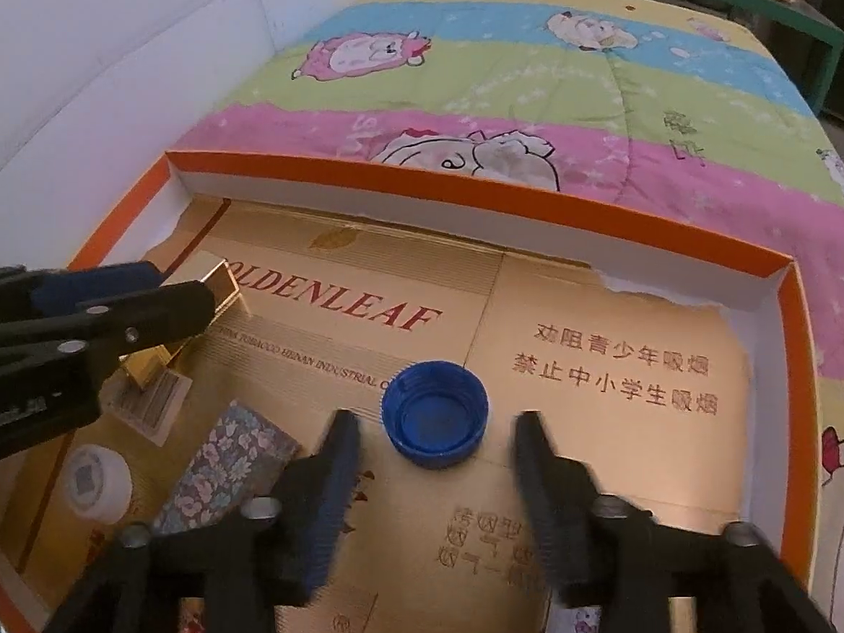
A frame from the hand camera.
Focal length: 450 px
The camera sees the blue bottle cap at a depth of 5 inches.
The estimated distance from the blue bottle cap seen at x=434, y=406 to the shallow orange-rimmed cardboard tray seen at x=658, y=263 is 4 inches.
